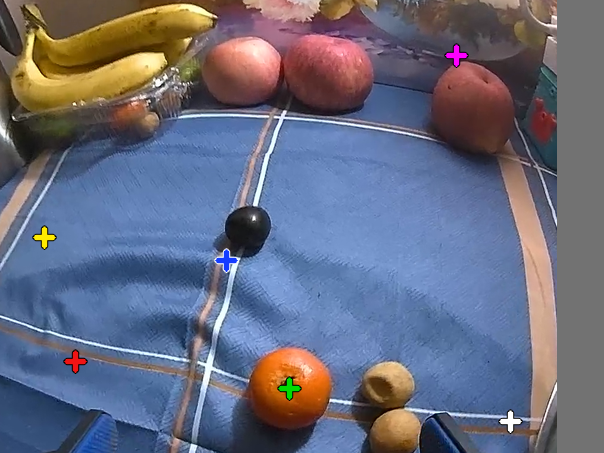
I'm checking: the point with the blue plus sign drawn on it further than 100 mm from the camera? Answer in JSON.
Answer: {"answer": true}
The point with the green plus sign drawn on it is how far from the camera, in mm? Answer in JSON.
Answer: {"answer_mm": 150}
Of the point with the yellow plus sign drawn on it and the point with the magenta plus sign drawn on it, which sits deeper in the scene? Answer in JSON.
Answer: {"answer": "point with the magenta plus sign drawn on it"}
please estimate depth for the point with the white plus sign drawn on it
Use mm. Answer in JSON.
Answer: {"answer_mm": 154}
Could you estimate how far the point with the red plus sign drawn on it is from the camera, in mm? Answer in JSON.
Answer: {"answer_mm": 189}
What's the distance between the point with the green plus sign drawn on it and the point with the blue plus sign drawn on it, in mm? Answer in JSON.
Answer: {"answer_mm": 98}
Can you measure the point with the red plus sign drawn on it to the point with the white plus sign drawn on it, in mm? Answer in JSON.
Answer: {"answer_mm": 264}
